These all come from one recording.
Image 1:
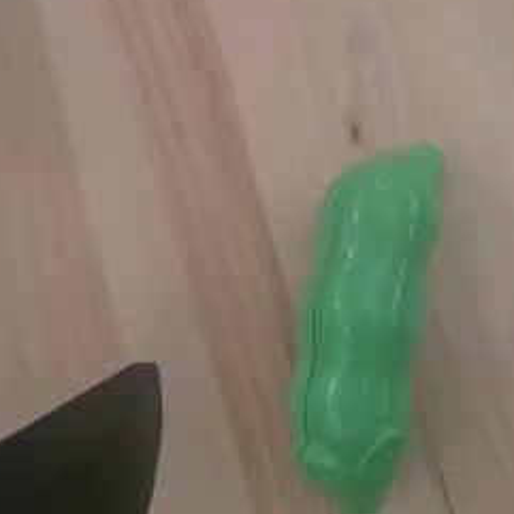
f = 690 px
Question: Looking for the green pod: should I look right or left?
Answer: right

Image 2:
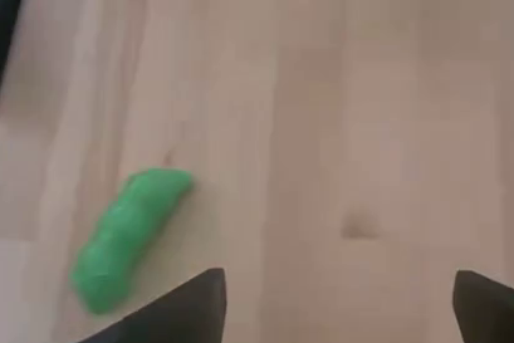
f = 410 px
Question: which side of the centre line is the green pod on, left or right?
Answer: left

